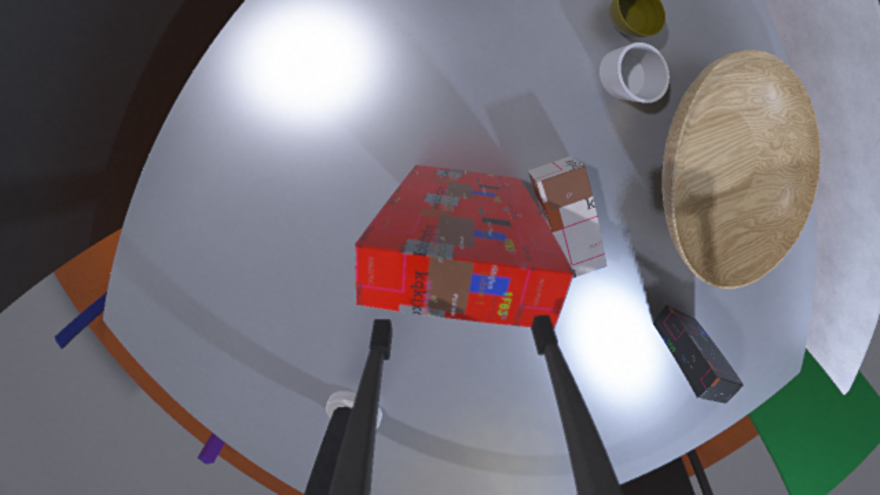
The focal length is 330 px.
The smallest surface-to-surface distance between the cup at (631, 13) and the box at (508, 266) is 17 centimeters.
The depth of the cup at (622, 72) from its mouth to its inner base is 4 centimeters.
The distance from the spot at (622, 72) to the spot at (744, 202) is 23 centimeters.
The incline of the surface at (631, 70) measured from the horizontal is 0 deg.
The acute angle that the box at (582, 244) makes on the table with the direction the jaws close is 67 deg.
